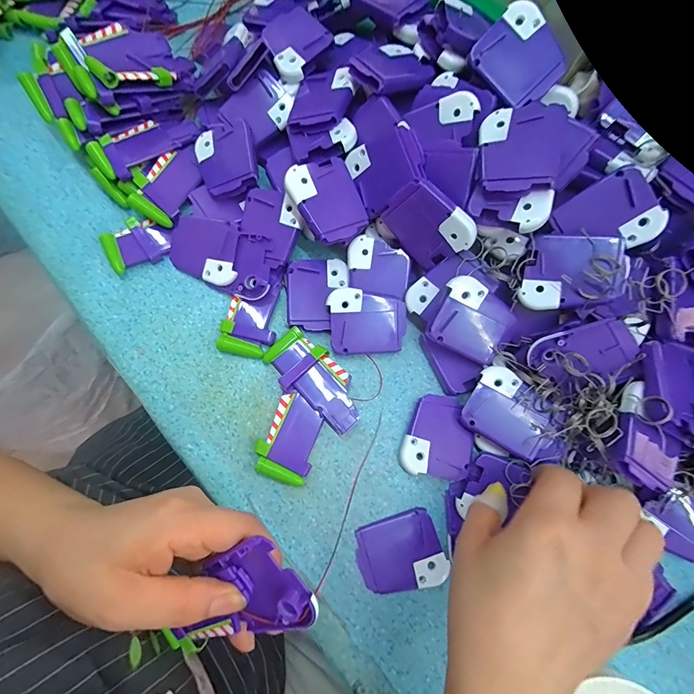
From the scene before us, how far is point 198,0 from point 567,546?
0.567m

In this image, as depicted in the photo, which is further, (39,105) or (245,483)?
(39,105)

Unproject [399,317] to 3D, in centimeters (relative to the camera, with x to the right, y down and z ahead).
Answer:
(4.2, -2.3, 30.8)

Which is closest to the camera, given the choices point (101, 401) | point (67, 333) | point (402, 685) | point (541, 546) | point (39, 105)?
point (541, 546)

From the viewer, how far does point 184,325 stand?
31.1cm

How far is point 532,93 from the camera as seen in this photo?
285 mm

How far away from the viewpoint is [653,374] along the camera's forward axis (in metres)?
0.251

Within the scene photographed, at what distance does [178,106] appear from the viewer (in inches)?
13.45

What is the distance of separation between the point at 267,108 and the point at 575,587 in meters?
0.395

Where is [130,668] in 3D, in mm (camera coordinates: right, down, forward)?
(-129, 191, 214)

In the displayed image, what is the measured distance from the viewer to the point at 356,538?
0.278m

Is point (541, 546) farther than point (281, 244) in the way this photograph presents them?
No

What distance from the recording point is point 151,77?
0.312 metres

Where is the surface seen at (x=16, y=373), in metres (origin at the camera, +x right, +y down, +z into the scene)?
(-0.525, 0.043, 0.578)

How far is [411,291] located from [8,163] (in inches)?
15.00

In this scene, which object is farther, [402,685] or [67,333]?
[67,333]

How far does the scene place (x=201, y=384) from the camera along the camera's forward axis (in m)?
0.298

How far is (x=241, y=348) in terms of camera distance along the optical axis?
1.000 ft

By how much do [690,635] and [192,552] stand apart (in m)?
0.349

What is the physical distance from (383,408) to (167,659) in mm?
228

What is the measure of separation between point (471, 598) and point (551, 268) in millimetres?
216

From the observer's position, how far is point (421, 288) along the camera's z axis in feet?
1.001

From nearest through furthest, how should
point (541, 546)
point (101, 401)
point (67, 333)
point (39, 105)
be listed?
1. point (541, 546)
2. point (39, 105)
3. point (67, 333)
4. point (101, 401)
